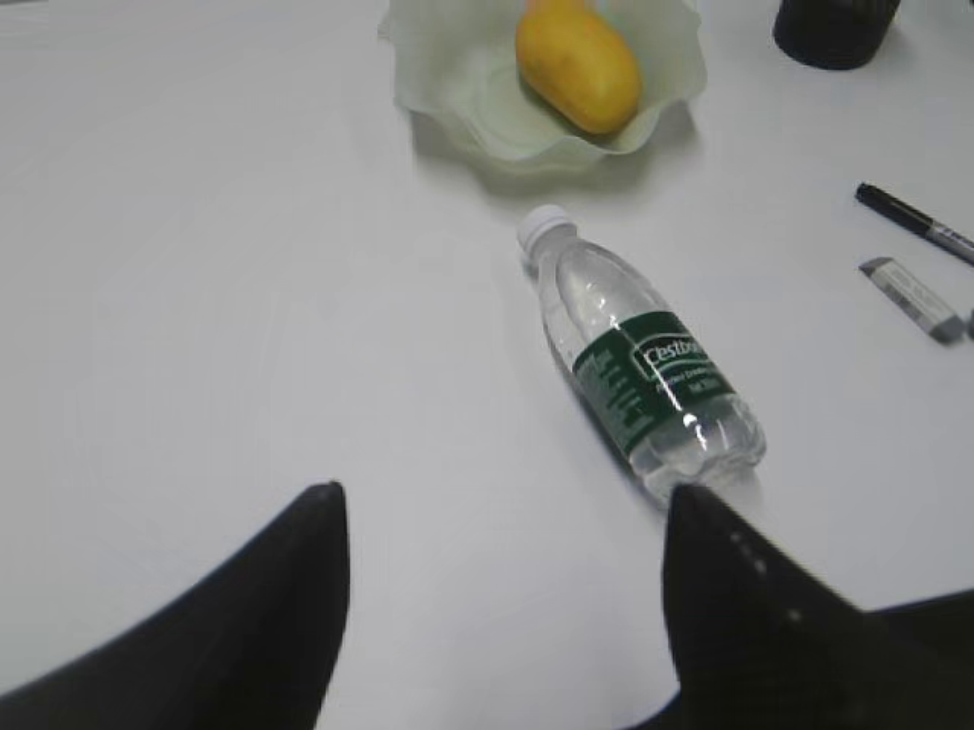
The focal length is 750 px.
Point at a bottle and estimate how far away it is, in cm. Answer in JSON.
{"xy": [646, 365], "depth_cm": 34.9}
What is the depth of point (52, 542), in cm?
35.1
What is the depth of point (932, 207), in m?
0.470
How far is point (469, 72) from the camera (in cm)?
54.1
